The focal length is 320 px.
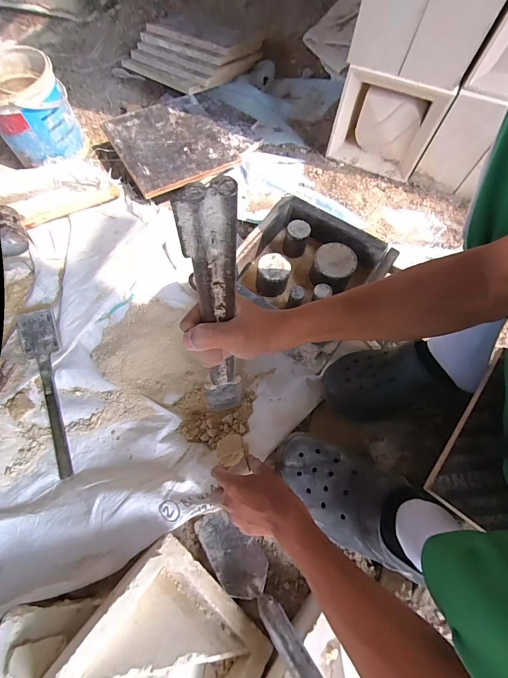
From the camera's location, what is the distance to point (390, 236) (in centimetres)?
73.4

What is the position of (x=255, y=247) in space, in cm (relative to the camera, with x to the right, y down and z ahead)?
(0.1, -16.9, 58.6)

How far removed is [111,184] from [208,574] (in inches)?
30.43

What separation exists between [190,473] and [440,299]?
0.426 meters

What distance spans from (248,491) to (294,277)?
38.0cm

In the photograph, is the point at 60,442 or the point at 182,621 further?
the point at 60,442

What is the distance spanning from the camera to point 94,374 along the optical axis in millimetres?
578

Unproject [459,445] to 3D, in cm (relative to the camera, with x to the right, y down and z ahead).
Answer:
(27.7, 14.3, 45.9)

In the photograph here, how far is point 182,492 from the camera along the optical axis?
500mm

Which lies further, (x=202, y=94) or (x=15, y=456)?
(x=202, y=94)

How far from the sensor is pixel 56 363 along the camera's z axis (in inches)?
23.07

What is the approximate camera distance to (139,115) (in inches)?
28.16

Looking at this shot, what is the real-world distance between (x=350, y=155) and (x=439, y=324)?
588mm

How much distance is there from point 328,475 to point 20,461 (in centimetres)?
50.4

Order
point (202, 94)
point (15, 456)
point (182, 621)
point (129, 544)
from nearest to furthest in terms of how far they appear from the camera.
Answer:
point (182, 621) → point (129, 544) → point (15, 456) → point (202, 94)

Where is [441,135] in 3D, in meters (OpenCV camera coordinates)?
(0.373, -0.409, 0.657)

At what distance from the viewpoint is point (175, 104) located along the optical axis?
2.442ft

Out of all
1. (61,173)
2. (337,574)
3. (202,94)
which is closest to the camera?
(337,574)

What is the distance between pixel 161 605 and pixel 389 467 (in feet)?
1.291

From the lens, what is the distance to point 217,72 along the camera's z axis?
76.4 cm

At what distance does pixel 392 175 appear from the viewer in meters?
0.769

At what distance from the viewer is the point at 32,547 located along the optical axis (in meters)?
0.486
